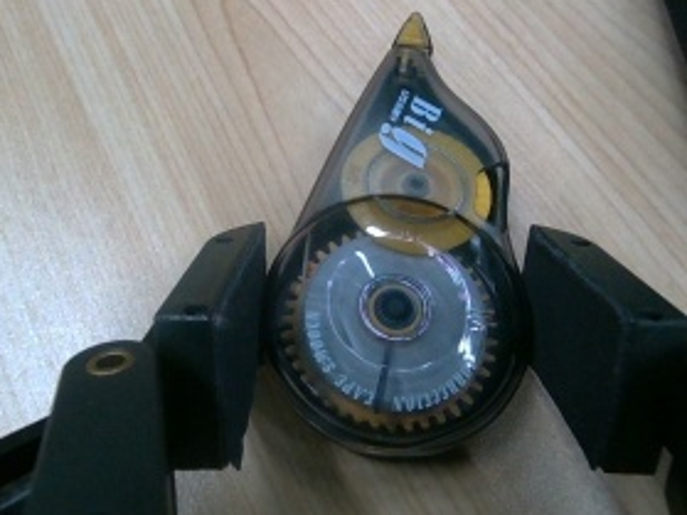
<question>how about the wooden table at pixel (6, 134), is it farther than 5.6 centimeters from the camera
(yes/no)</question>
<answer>Yes.</answer>
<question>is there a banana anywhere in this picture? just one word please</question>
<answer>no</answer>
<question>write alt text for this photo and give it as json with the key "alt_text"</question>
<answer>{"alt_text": "a see-through dark correction tape dispenser with a yellow tip, between two black gripper fingers over a light wood-grain surface"}</answer>
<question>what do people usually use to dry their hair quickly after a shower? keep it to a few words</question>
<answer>a hair dryer</answer>
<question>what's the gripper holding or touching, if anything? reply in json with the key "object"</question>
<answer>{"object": "correction tape dispenser"}</answer>
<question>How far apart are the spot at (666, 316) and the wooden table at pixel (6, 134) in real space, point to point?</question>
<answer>Straight line: 13.6 centimeters.</answer>
